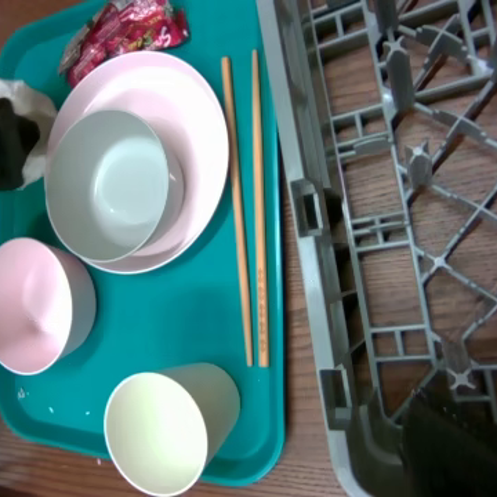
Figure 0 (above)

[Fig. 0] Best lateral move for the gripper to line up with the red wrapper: left.
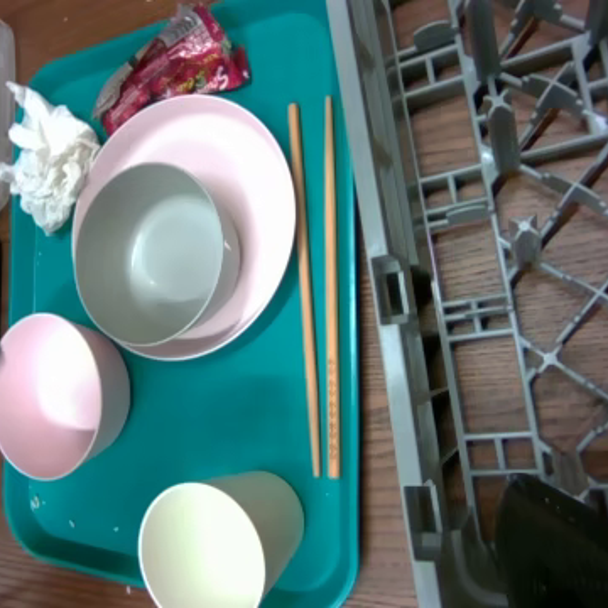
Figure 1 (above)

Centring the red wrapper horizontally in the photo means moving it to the right.
